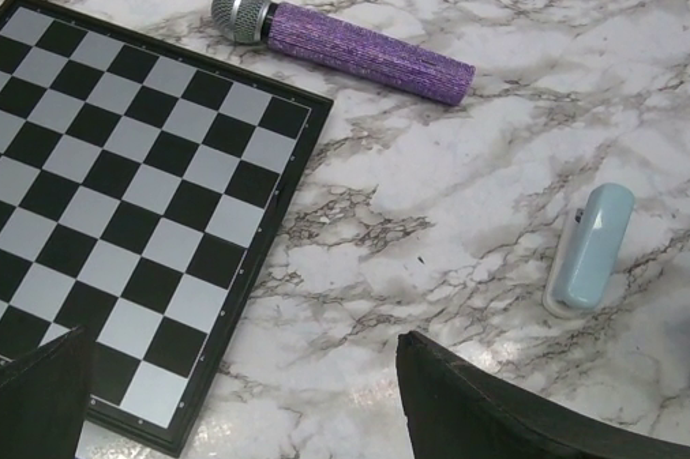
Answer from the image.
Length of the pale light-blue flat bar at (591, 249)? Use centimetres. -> 10.9 cm.
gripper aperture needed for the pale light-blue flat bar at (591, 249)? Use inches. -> 1.9 in.
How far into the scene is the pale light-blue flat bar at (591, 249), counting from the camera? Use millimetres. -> 396 mm.
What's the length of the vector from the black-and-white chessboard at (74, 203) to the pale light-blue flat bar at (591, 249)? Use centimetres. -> 39.5 cm.
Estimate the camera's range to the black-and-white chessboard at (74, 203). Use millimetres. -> 416 mm.
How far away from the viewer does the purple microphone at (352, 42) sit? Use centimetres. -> 46.6 cm.
